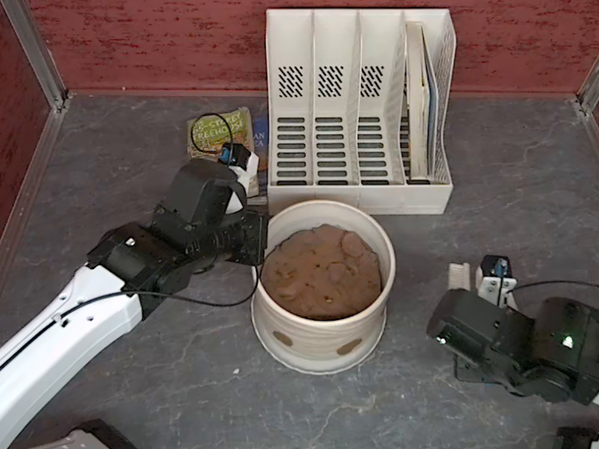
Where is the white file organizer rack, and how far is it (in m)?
(361, 103), 1.164 m
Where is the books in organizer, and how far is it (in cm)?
(422, 94), 91.8 cm
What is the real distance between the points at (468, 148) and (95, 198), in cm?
74.9
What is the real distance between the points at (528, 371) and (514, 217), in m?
0.573
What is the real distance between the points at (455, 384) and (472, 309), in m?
0.359
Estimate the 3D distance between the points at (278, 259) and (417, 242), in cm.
28.8
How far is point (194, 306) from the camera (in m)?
0.923
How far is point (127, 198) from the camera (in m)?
1.073
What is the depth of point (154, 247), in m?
0.544
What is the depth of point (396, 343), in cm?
89.1
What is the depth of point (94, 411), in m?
0.829
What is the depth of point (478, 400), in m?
0.838
